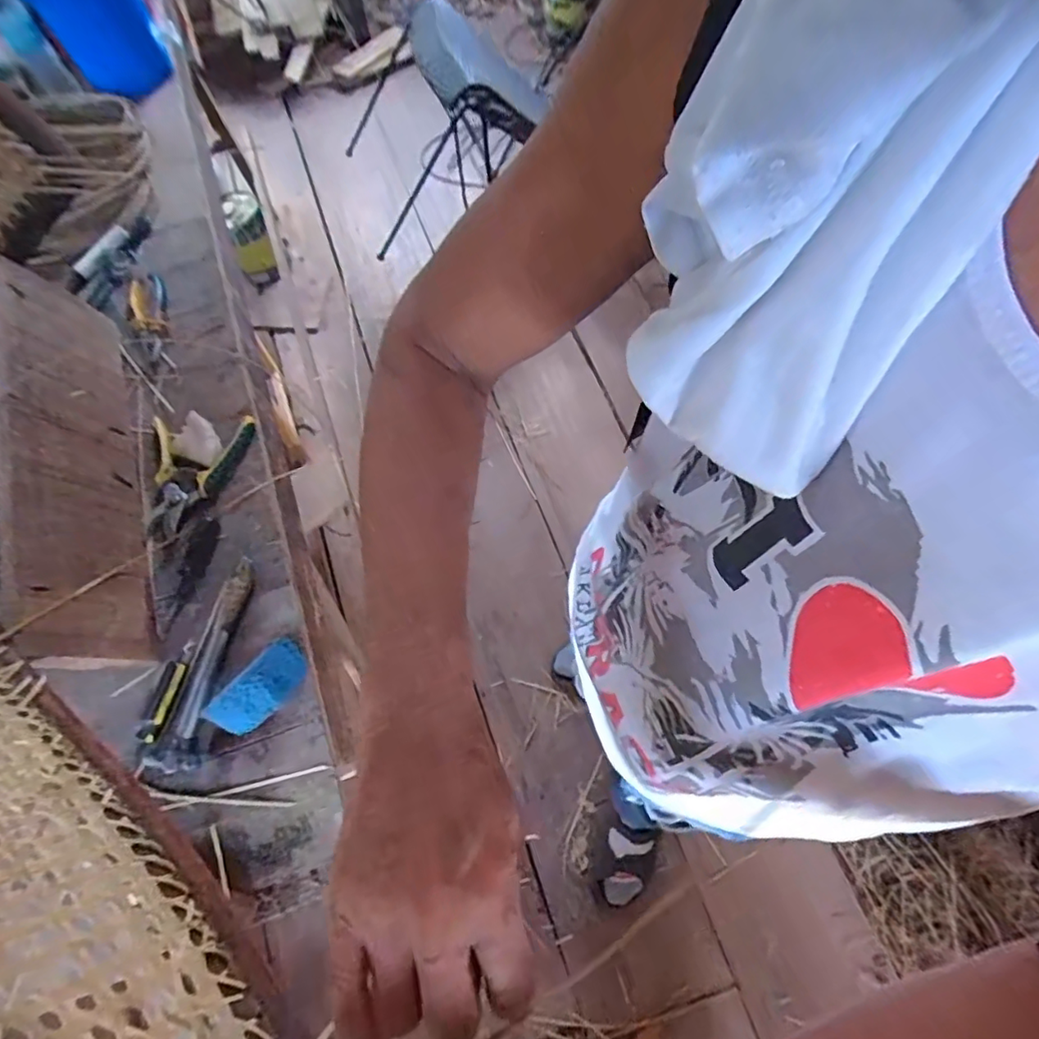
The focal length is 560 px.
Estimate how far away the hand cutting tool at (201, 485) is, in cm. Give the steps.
Edge pixels: (158, 418), (158, 543)
True size parallel to the image plane ≈ 16.0 cm
Size in pixels = 543 - 418 = 125 px
Distance = focal length * true size / size in pixels = 560 * 16.0 / 125 = 71.7 cm
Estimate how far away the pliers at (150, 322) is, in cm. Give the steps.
Edge pixels: (148, 273), (152, 361)
True size parallel to the image plane ≈ 12.9 cm
Size in pixels = sqrt((152 - 148)^2 + (361 - 273)^2) = 88 px
Distance = focal length * true size / size in pixels = 560 * 12.9 / 88 = 82.1 cm
